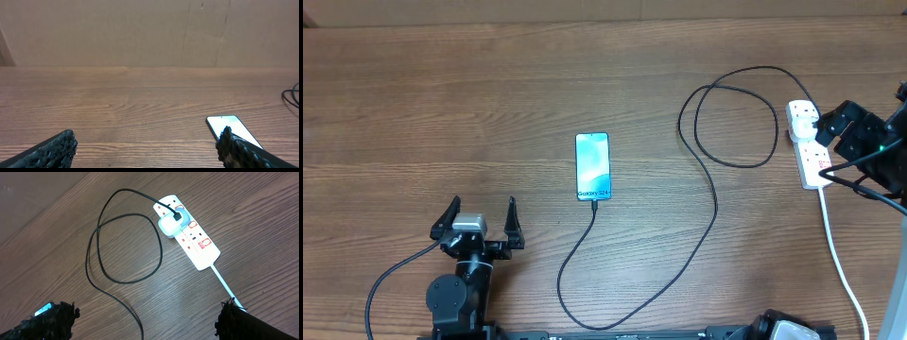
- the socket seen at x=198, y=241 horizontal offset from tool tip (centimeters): 12 right
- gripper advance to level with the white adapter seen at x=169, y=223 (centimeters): 27
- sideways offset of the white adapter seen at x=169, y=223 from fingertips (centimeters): 5 right
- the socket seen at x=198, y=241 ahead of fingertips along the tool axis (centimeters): 26
